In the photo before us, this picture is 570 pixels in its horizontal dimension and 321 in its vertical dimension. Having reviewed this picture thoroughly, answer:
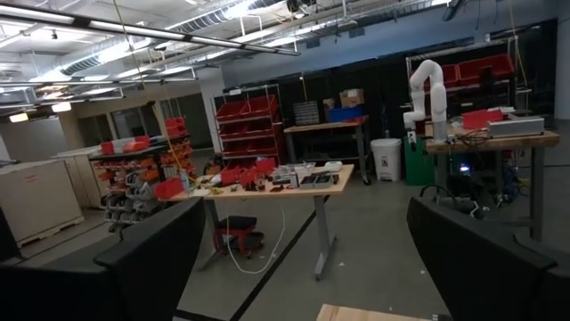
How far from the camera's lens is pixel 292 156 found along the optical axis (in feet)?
17.74

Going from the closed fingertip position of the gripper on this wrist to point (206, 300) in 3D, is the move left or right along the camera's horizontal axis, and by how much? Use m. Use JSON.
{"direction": "left", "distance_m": 0.701}

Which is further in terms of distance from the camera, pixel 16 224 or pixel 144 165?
pixel 16 224

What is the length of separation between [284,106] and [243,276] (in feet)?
11.36

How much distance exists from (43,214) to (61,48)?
2.92 meters

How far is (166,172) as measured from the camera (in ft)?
10.24

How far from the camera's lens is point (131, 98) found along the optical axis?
6.12 metres

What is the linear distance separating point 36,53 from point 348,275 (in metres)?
6.43

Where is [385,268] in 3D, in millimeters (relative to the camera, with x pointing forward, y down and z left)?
(2453, 903, -840)

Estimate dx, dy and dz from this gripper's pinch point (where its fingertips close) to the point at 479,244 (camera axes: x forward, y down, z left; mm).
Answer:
(-35, 2, -40)

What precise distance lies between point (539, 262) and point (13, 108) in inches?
305.01

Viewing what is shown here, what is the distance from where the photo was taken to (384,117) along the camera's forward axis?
193.43 inches

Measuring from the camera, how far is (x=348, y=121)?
463.3cm

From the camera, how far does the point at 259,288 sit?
98.17 inches

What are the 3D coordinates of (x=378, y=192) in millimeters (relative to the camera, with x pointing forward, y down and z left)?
(4188, 422, -1338)

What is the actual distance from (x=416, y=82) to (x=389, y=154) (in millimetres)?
2555

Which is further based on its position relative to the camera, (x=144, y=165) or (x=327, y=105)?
(x=327, y=105)

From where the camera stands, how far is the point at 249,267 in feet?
9.38

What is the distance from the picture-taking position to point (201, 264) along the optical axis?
117.42 inches

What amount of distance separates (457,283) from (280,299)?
8.114 feet

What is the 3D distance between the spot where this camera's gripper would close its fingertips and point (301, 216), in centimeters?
379.5

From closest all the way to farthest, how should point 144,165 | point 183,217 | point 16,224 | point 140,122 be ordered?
1. point 183,217
2. point 144,165
3. point 16,224
4. point 140,122

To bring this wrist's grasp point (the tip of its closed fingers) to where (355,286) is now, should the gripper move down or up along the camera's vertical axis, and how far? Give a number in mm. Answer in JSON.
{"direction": "down", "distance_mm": 971}

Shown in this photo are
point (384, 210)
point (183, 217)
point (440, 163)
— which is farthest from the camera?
point (384, 210)

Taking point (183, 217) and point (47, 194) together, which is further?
point (47, 194)

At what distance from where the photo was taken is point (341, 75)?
5.06m

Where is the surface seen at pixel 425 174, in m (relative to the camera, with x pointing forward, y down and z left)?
(4.063, 0.159, -1.957)
